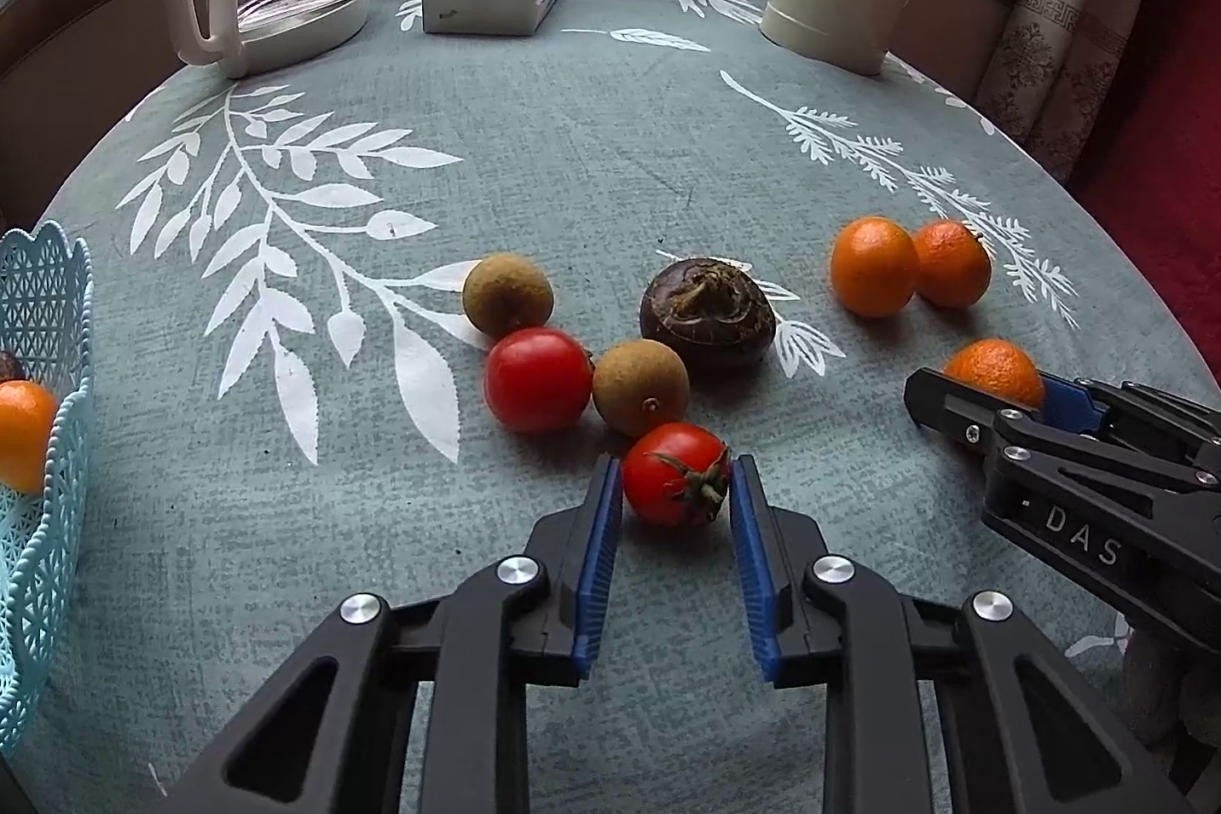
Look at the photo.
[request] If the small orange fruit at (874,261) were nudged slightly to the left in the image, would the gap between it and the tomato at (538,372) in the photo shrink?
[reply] Yes.
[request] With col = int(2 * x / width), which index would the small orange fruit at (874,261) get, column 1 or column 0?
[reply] Column 1.
